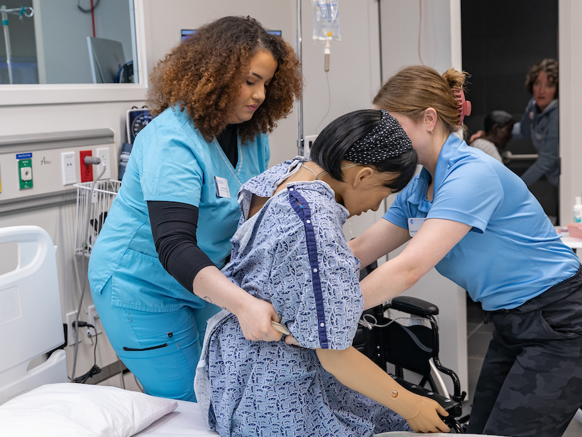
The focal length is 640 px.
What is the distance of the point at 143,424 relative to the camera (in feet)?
5.05

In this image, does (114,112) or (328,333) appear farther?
(114,112)

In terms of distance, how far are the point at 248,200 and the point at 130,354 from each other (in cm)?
60

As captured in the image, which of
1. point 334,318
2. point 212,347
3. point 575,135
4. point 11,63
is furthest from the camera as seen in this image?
point 575,135

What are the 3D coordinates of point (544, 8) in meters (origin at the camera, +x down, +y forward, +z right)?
(-1.14, 3.47, 1.38)

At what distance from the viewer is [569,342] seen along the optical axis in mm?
1595

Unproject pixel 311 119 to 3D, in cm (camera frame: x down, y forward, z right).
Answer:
(-56, 363, 11)

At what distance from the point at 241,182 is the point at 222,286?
1.72 ft

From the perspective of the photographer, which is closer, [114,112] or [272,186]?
[272,186]

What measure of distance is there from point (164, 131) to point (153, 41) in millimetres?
1366

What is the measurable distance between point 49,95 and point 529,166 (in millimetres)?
2622

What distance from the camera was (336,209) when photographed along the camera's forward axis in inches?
51.6

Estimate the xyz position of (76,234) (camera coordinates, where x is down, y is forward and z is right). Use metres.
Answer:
(0.06, 2.44, -0.82)

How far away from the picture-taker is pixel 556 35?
3.41m

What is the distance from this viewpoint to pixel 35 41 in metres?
2.47

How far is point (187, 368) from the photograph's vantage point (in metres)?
1.75

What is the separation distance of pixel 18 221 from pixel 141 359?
832 millimetres

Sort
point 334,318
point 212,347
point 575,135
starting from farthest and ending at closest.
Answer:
point 575,135, point 212,347, point 334,318

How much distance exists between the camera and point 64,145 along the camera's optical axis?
2.32 meters

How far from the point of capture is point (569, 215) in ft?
11.5

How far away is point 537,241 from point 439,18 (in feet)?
5.29

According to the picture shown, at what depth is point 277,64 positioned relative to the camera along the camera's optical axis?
69.6 inches

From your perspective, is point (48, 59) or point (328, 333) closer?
point (328, 333)
